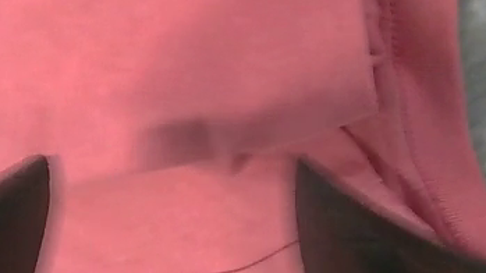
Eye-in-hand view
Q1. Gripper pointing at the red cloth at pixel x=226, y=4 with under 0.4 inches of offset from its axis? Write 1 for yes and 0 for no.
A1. 0

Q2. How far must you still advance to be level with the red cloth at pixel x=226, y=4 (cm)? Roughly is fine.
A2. 5 centimeters forward.

